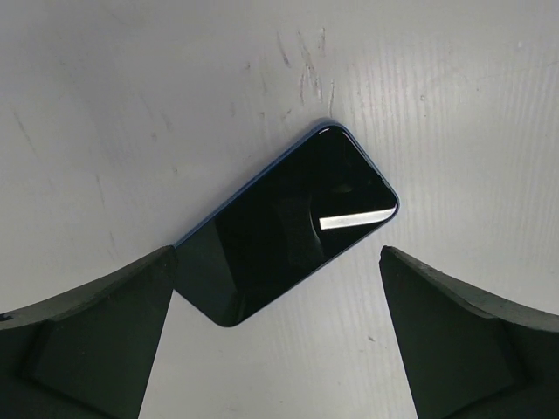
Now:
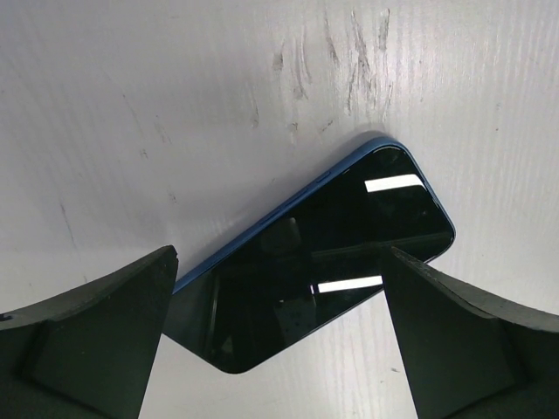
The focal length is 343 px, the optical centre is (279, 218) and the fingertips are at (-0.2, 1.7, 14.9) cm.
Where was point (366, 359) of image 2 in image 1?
[344, 324]
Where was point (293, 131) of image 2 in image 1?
[262, 118]
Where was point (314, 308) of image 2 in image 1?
[288, 266]
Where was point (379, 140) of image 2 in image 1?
[326, 124]
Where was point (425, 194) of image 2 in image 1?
[368, 166]
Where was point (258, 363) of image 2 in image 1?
[246, 318]
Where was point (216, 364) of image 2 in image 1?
[211, 316]
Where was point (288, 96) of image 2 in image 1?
[256, 93]
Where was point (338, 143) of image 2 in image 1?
[297, 128]
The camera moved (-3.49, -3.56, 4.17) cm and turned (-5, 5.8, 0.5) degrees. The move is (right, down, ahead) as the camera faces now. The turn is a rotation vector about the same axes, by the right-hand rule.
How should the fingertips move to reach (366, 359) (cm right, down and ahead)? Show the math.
In image 1: (344, 324)
Lens distortion: small
Corrected for the turn = (344, 324) rotated by (5, -5.8, -0.5) degrees = (308, 290)
Disparity in y = 290 - 359 = -69 px
Pixels from centre = 290 - 218 = 72 px
Depth = (focal length * move down - pixels from centre * move ahead) / disparity = (343 * (-3.56) - 72 * 4.17) / (-69) = (-1221.08 - 300.24) / (-69) = -1521.32 / (-69) = 22.0 cm
Right of the camera = (x - centre x) * depth / focal length = (366 - 279) * 22.0 / 343 = 5.6 cm
Down from the camera = (y - centre y) * depth / focal length = (359 - 218) * 22.0 / 343 = 9.0 cm
Offset = (right, down, depth) - fingertips = (5.6, 9.0, 22.0) - (-0.2, 1.7, 14.9) = (5.8, 7.3, 7.1) cm
Between the fingers? no
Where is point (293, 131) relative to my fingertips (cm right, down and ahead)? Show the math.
In image 1: (262, 118)
Lens distortion: small
Corrected for the turn = (262, 118) rotated by (5, -5.8, -0.5) degrees = (225, 84)
Disparity in x = 225 - 293 = -68 px
Pixels from centre = 225 - 279 = -54 px
Depth = (focal length * move right - pixels from centre * move ahead) / disparity = (343 * (-3.49) - (-54) * 4.17) / (-68) = (-1197.07 - (-225.18)) / (-68) = -971.89 / (-68) = 14.3 cm
Right of the camera = (x - centre x) * depth / focal length = (293 - 279) * 14.3 / 343 = 0.6 cm
Down from the camera = (y - centre y) * depth / focal length = (131 - 218) * 14.3 / 343 = -3.6 cm
Offset = (right, down, depth) - fingertips = (0.6, -3.6, 14.3) - (-0.2, 1.7, 14.9) = (0.8, -5.3, -0.6) cm
Between the fingers? no
